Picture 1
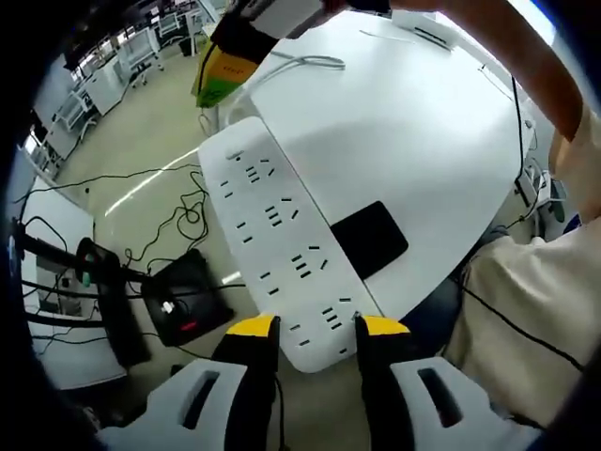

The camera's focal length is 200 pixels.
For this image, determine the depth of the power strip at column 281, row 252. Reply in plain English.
From the lens, the power strip at column 281, row 252 is about 13.5cm away.
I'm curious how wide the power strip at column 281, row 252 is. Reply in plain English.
The power strip at column 281, row 252 is approximately 7.1cm in width.
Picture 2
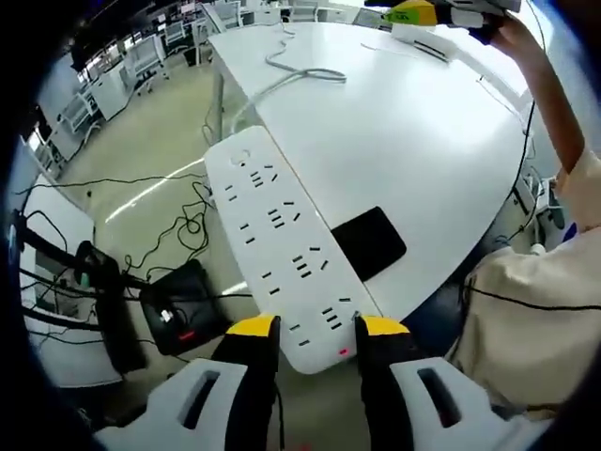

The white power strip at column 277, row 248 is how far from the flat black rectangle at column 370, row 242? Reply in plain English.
The vector from the flat black rectangle at column 370, row 242 to the white power strip at column 277, row 248 has a length of 7.6cm.
